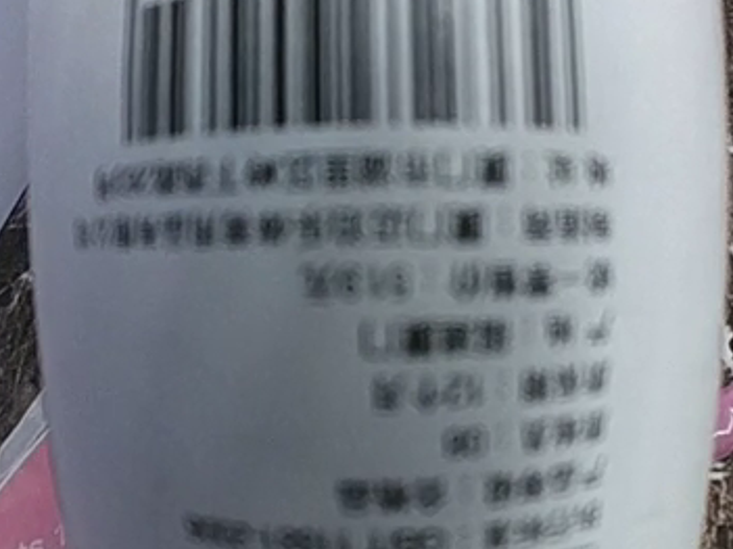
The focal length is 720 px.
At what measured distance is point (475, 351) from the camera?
45 millimetres

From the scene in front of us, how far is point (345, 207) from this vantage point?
0.04m

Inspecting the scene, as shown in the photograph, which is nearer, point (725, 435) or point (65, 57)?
point (65, 57)

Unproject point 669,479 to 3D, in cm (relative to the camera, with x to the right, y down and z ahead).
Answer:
(2.3, 1.6, 5.1)

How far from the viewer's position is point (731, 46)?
442mm

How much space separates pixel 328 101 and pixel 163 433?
0.03m

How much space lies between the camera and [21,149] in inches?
26.51

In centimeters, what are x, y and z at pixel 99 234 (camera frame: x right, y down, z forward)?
(-1.9, -0.3, 5.0)

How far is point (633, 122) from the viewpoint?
0.155 feet

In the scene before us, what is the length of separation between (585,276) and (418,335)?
0.01 meters

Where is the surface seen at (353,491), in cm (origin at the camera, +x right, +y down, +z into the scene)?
(-0.1, 1.4, 4.5)

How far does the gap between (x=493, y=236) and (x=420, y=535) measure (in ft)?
0.07

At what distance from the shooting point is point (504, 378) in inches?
1.77

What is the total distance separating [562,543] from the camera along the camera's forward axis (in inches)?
1.84

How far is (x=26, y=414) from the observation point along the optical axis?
45.1cm

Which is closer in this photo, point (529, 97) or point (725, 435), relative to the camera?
point (529, 97)

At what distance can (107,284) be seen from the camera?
5.0 cm

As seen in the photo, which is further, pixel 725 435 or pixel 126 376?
pixel 725 435

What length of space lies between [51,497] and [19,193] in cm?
39.4
